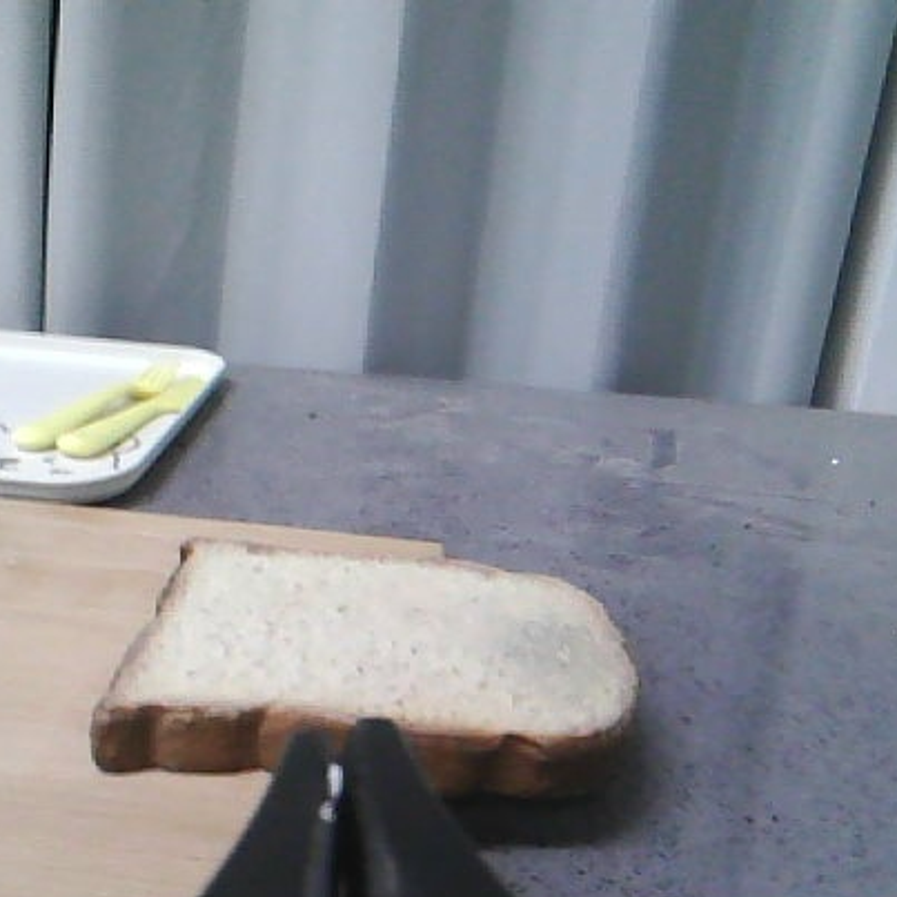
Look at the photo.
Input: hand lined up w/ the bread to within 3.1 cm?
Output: No
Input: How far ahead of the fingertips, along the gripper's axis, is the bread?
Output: 17.0 cm
